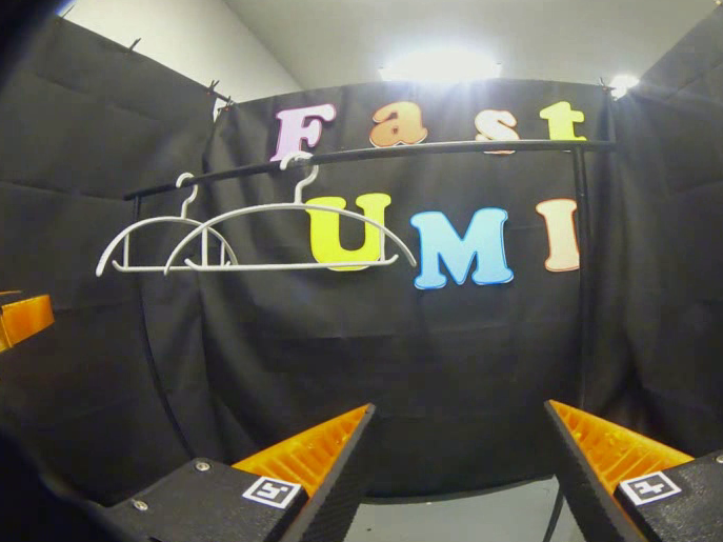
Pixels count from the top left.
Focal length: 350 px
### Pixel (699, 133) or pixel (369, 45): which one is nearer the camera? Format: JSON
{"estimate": "pixel (699, 133)"}

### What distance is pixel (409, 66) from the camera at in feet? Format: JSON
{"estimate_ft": 8}

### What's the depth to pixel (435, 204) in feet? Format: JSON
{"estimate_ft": 4}

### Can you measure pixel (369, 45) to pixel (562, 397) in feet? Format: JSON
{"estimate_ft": 9}

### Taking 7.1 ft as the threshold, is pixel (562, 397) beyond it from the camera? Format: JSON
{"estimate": false}

